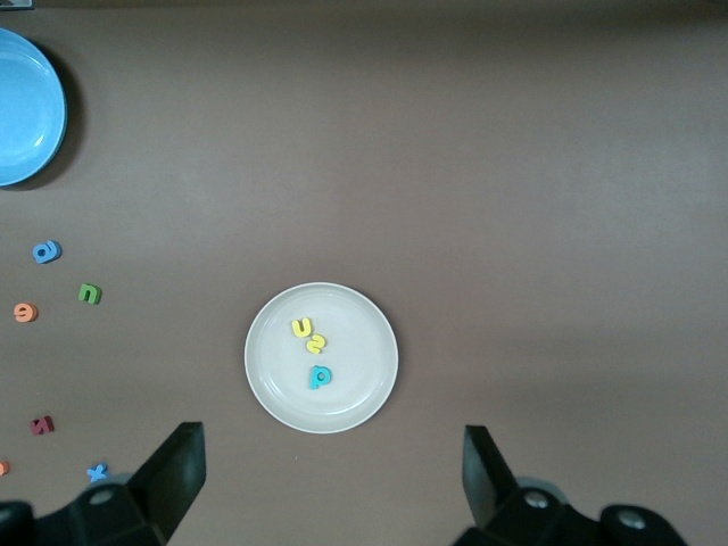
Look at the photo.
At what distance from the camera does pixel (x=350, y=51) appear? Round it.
56 cm.
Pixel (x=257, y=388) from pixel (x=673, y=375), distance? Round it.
55 cm.
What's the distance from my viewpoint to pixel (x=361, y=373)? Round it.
58 cm.
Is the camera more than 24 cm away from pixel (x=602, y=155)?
Yes.
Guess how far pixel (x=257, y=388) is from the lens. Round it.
58 cm.
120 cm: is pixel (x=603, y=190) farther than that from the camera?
No.
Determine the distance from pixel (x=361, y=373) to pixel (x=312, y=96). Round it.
37 cm.
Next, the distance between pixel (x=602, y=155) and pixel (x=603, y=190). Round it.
4 cm.
